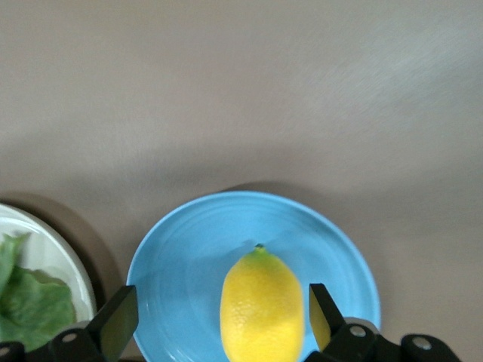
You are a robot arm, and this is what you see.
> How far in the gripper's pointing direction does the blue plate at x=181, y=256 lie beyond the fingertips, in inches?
approximately 3.3 inches
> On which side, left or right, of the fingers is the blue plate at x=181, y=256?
left
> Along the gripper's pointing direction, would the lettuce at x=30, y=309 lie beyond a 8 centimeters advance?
yep
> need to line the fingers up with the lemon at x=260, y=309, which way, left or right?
right
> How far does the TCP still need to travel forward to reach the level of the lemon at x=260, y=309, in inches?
approximately 0.7 inches
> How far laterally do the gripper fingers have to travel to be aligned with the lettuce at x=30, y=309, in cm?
left 18.9 centimeters
